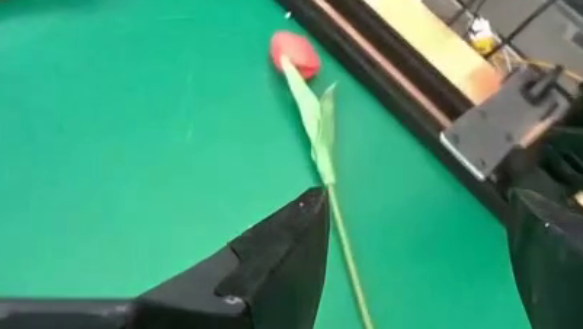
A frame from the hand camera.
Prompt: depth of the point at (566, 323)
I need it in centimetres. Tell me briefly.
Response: Roughly 7 centimetres from the viewpoint.

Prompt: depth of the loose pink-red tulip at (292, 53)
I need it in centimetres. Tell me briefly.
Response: Roughly 39 centimetres from the viewpoint.

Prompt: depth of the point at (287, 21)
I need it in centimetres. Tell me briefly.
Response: Roughly 43 centimetres from the viewpoint.

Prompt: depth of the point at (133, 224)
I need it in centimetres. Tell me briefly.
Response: Roughly 29 centimetres from the viewpoint.

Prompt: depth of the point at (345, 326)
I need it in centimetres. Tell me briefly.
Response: Roughly 29 centimetres from the viewpoint.

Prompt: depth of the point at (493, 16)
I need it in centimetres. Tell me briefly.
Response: Roughly 218 centimetres from the viewpoint.

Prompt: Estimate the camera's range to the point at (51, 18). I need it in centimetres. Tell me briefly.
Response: Depth: 36 centimetres.

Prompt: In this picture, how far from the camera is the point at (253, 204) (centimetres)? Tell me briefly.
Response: About 32 centimetres.

